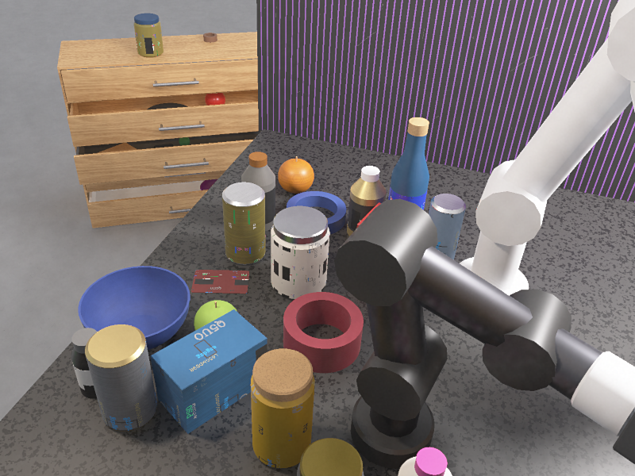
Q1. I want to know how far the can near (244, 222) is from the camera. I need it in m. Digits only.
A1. 0.944

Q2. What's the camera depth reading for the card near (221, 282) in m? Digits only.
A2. 0.963

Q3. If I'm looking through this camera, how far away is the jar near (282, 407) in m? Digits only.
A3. 0.639

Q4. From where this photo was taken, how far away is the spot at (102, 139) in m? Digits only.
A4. 2.005

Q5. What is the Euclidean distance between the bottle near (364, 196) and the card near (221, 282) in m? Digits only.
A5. 0.272

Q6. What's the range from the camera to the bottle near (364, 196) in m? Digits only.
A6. 1.012

